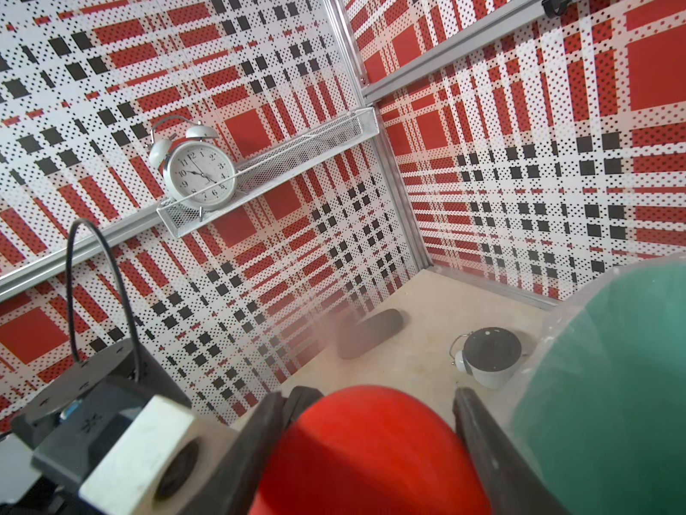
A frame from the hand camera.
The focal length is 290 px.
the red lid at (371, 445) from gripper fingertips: 29 mm
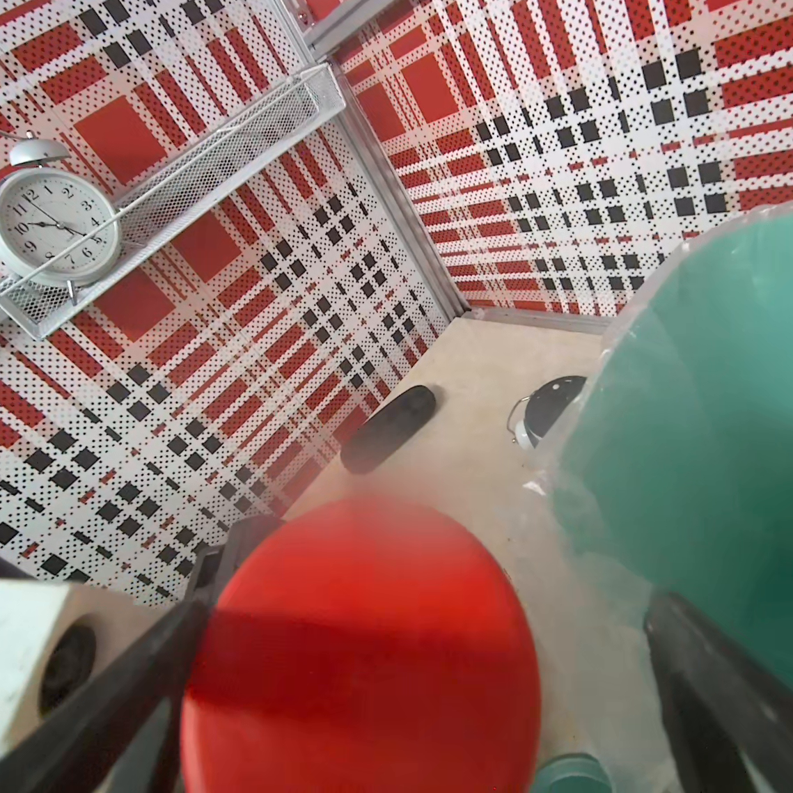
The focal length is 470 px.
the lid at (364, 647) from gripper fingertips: 18 mm
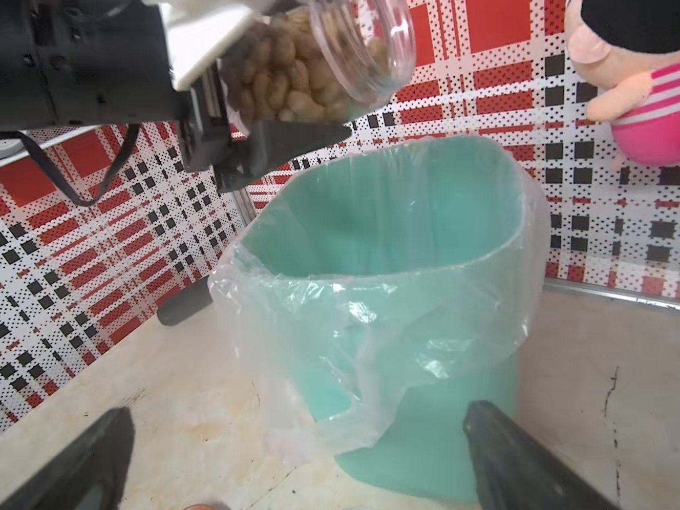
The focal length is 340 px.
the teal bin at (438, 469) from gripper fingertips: 251 mm
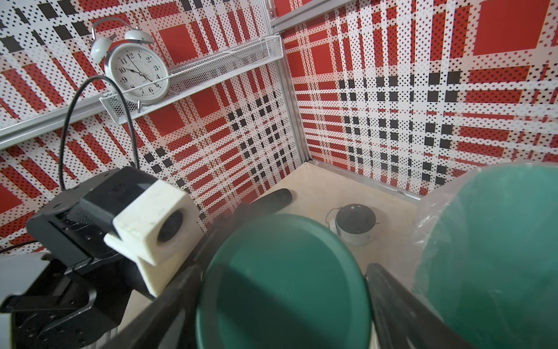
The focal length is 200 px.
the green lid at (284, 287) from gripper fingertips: 8 mm
